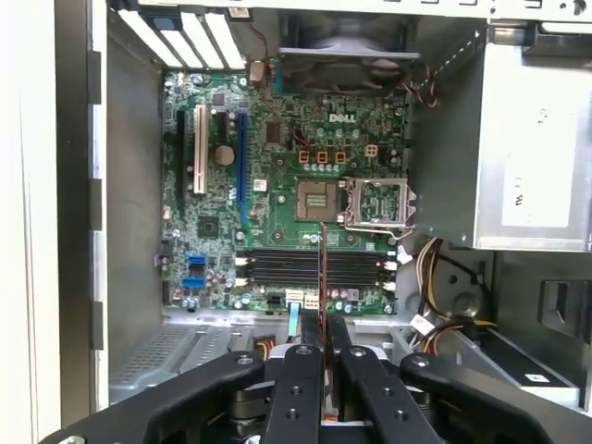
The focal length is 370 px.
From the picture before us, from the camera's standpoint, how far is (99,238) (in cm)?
22.7

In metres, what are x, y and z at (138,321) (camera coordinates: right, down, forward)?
(-0.145, 0.087, 0.332)

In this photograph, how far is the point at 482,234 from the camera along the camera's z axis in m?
0.235

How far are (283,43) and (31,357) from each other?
42.6 cm

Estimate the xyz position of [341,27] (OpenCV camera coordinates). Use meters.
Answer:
(0.028, -0.124, 0.227)

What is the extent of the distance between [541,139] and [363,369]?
0.209 m

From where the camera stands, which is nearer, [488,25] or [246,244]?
[488,25]

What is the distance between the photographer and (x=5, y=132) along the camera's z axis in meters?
0.383

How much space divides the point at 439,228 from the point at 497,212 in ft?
0.198

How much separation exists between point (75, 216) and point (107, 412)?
0.568 ft

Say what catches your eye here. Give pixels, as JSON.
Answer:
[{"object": "ram", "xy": [323, 268]}]

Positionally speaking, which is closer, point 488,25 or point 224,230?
point 488,25

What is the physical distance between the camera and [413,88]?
0.329 meters

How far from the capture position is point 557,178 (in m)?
0.232

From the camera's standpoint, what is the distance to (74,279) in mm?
224

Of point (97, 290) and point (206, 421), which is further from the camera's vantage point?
point (97, 290)

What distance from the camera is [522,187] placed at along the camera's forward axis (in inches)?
9.16

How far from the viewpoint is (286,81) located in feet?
0.951
